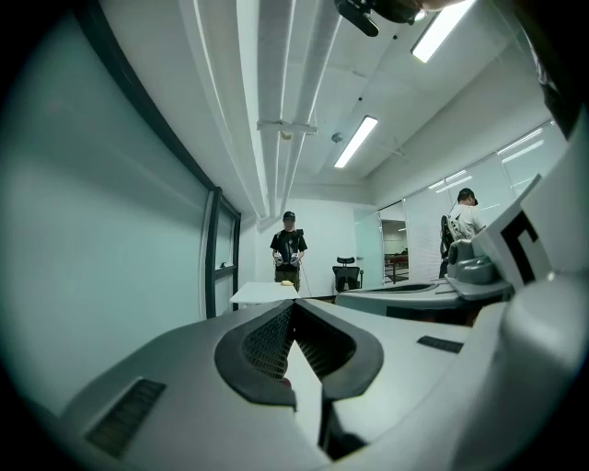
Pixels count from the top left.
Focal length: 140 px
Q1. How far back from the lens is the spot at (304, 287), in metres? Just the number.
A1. 3.2

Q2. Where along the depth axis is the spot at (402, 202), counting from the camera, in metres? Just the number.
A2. 2.8

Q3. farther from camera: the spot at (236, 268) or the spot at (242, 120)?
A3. spot at (236, 268)

